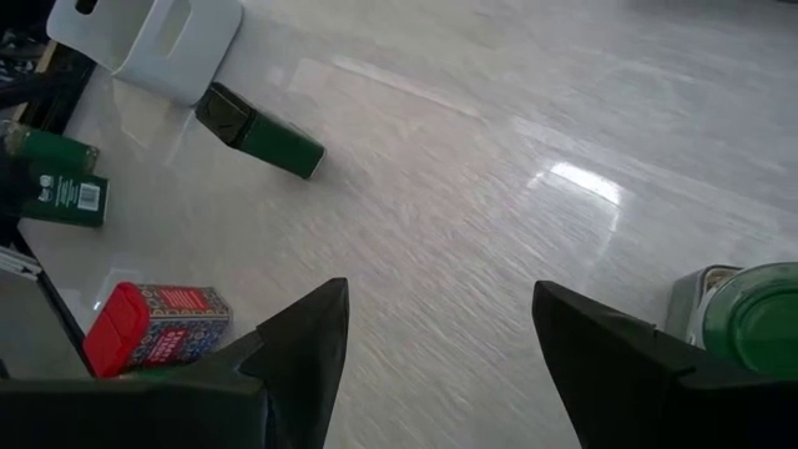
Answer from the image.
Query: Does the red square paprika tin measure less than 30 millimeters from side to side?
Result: no
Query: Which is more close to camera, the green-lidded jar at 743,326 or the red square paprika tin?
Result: the green-lidded jar
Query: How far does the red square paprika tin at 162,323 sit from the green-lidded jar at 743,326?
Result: approx. 331 millimeters
